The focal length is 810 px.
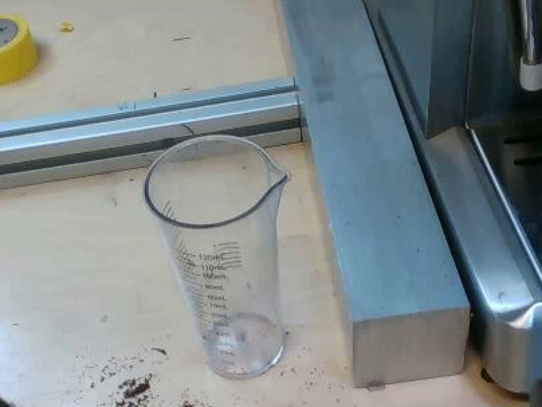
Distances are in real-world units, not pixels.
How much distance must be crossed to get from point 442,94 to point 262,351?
15.1 centimetres

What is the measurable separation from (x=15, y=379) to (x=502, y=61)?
0.914ft

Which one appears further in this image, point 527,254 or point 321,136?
point 321,136

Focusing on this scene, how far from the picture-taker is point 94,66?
0.581 m

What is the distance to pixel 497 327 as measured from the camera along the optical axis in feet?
1.099

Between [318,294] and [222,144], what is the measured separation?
0.117 metres

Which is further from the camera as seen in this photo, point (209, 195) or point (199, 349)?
point (199, 349)

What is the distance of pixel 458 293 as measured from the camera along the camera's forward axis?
341 millimetres

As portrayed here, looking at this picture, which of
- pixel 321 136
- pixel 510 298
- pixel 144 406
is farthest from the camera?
pixel 321 136

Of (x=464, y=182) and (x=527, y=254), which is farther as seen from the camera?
(x=464, y=182)

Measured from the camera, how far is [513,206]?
36.7 cm

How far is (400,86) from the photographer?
1.477ft

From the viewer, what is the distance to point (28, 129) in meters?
0.494

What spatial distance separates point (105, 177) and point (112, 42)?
148mm

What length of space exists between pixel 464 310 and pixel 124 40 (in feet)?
1.183

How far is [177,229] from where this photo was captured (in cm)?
30.4

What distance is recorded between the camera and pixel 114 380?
38.7 cm

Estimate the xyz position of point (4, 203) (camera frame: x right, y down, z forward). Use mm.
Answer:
(-159, 0, 486)

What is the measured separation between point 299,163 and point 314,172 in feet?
0.218

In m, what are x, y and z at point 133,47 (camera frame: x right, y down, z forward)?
(-0.098, -0.111, 0.593)

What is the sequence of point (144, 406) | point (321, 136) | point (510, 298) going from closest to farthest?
point (510, 298), point (144, 406), point (321, 136)

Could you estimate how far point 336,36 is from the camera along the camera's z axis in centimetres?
49.1

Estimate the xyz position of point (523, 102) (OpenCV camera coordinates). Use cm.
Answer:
(12.3, -4.9, 40.7)
